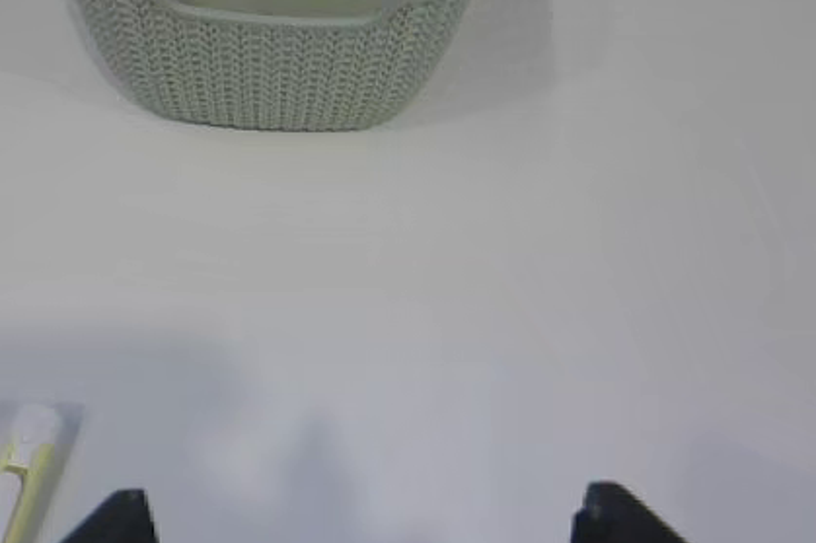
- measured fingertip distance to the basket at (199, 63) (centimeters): 25.2
